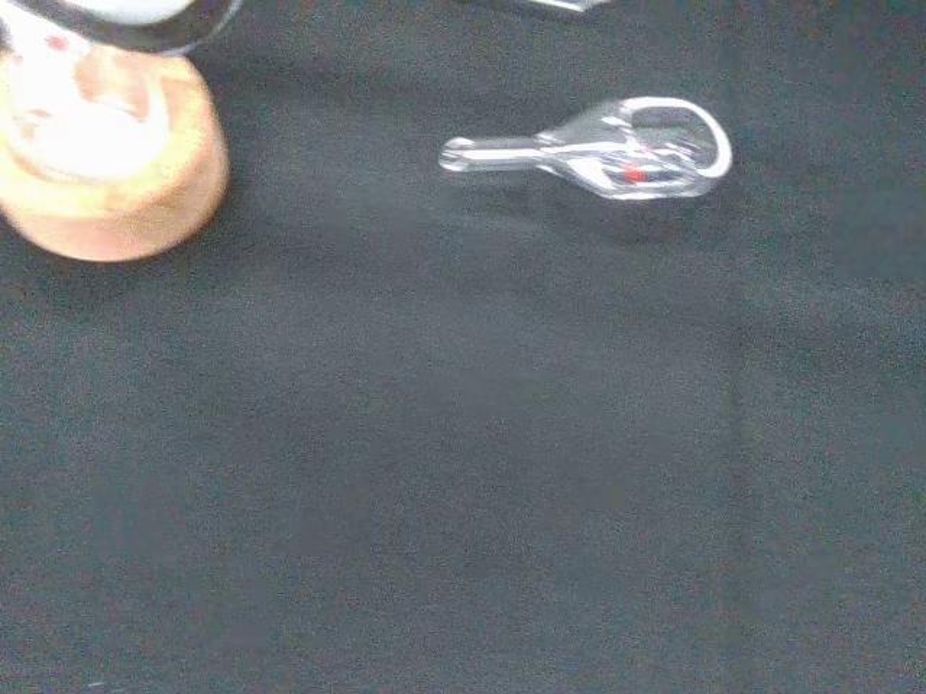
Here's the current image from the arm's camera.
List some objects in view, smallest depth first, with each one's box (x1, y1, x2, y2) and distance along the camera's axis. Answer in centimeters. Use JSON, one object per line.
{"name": "round wooden stand", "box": [0, 56, 229, 262], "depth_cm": 30.0}
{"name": "clear glass vessel", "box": [440, 97, 732, 201], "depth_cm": 34.7}

